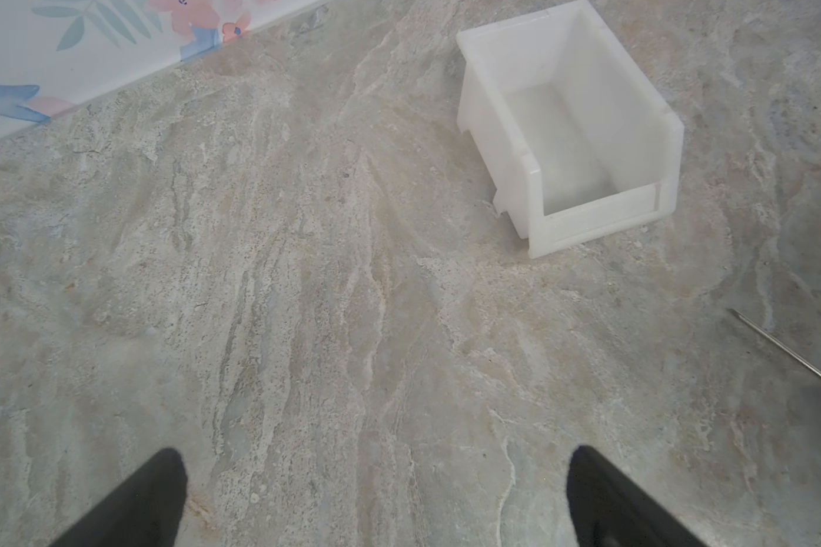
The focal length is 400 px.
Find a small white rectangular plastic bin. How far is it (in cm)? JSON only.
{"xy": [575, 130], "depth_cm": 37.6}
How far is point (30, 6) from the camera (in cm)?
35.2
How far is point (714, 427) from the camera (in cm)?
26.7
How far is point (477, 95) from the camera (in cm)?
32.9
